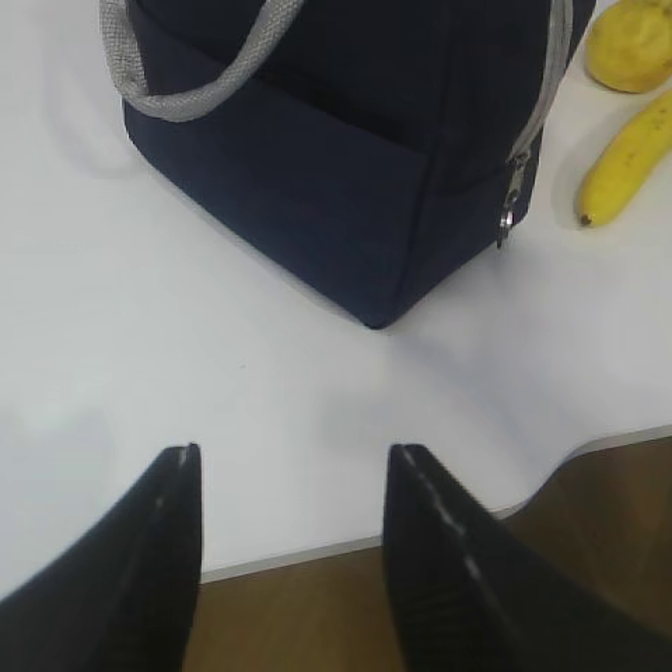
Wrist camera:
In which horizontal direction must the zipper at (x=548, y=87) be translated to be centred in the frame?
(A) left (B) right
=> A
To widen the gripper's gap from the grey woven strap handle at (x=186, y=105), is a move to the left or to the right needed?
(A) right (B) left
=> A
As pictured, is the lunch bag at (x=357, y=136) to the right or the left of the gripper fingers?
(A) left (B) right
=> B
which vertical way in the frame should the gripper move to stay clear of the grey woven strap handle at (x=186, y=105)?
(A) up (B) down
=> B
